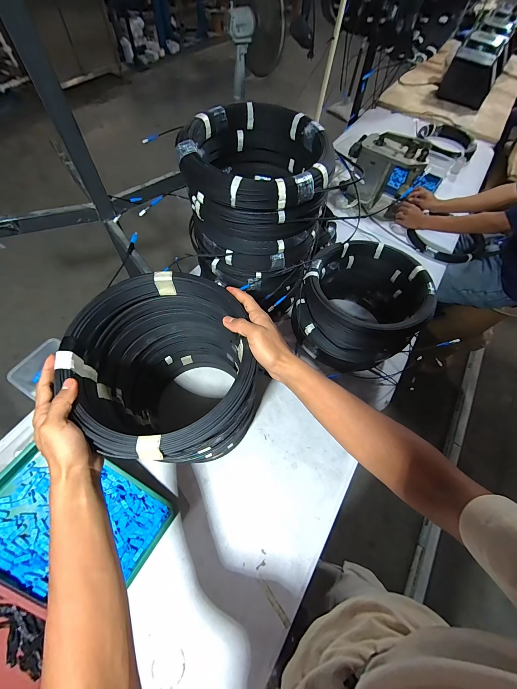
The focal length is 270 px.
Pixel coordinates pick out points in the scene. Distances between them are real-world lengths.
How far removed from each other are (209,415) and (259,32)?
6.855 ft

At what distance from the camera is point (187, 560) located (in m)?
0.56

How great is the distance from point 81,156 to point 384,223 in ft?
3.55

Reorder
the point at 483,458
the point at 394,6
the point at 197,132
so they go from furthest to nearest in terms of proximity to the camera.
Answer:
the point at 483,458 → the point at 394,6 → the point at 197,132

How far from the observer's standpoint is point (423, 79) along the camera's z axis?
71.99 inches

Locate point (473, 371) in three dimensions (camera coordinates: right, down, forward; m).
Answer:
(1.294, 0.165, 1.616)

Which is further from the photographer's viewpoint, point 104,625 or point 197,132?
point 197,132

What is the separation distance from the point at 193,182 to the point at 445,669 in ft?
2.28

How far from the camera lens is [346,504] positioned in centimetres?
127.0

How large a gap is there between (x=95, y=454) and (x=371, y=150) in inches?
49.21

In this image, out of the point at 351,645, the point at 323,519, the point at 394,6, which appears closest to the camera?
the point at 351,645

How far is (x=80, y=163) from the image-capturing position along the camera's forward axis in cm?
59.2

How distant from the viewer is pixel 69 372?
13.61 inches

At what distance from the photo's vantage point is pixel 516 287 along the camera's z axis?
1.04m

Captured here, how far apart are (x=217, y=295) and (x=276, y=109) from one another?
469mm

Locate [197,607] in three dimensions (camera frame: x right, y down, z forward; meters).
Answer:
(-0.120, 0.514, 0.524)

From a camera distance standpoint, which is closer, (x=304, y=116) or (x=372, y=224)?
(x=304, y=116)

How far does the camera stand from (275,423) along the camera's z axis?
699 millimetres

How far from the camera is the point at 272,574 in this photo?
55.1 centimetres

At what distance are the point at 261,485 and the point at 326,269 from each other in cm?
57.3

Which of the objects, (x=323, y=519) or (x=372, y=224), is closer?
(x=323, y=519)

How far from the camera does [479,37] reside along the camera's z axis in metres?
1.46

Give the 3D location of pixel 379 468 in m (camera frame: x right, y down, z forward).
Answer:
(0.145, 0.148, 0.322)
